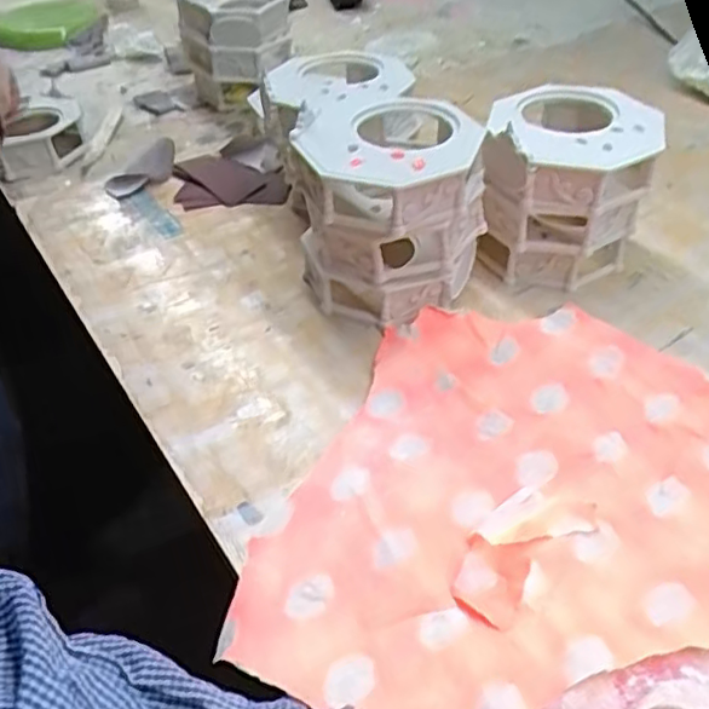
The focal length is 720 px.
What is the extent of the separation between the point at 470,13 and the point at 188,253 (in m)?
0.637

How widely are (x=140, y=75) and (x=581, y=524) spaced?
745 millimetres

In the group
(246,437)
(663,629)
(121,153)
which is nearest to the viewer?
(663,629)

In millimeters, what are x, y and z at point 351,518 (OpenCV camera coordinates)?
(-2, 87, 385)

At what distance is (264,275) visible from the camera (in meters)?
0.566

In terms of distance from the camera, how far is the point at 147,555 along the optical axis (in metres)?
0.897

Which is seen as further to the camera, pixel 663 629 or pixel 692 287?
pixel 692 287

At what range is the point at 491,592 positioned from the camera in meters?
0.349

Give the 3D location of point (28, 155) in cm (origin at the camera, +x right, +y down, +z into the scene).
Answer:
(-30.2, -18.4, 66.9)

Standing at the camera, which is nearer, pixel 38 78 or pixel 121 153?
pixel 121 153

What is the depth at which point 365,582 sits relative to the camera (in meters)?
0.361

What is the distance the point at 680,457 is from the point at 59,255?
1.575ft

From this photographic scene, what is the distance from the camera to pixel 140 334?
50.9 cm

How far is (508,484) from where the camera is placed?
0.397 meters

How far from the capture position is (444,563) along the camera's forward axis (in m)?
0.365

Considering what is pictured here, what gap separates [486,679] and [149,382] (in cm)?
27.6

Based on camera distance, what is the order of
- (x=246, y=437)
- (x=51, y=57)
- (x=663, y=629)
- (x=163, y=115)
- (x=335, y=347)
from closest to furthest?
(x=663, y=629) < (x=246, y=437) < (x=335, y=347) < (x=163, y=115) < (x=51, y=57)

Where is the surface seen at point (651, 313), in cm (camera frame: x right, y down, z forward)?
(21.4, -2.9, 51.9)

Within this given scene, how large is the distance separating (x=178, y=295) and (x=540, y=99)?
30.3 centimetres

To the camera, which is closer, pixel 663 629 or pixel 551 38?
pixel 663 629

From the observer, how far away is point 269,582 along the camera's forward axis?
14.14 inches

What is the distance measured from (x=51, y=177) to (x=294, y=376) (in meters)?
0.366

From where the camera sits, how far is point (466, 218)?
481 millimetres
